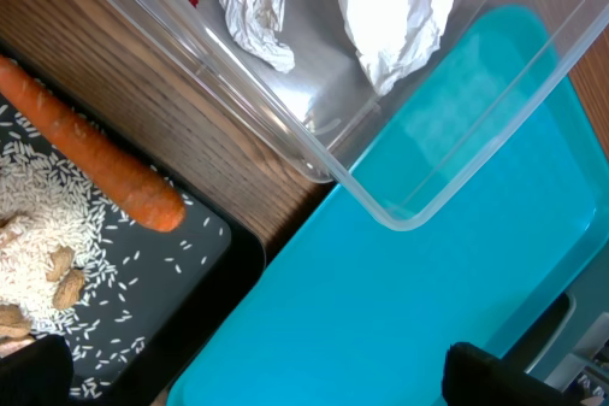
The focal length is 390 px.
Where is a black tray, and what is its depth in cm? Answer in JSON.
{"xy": [183, 319], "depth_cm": 27.7}
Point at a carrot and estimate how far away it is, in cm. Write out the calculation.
Position in the image: (128, 181)
Edges: (63, 154), (89, 124)
Span in the image = sqrt((89 - 63)**2 + (154 - 124)**2) = 40 px
Physical span ~ 2.1 cm
Distance = focal length * physical span / span in the image = 390 * 2.1 / 40 = 20.5 cm
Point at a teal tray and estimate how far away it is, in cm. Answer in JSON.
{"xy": [320, 362], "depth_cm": 34.2}
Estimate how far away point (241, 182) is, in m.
0.26
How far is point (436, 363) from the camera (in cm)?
39.6
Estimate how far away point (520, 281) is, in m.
0.40
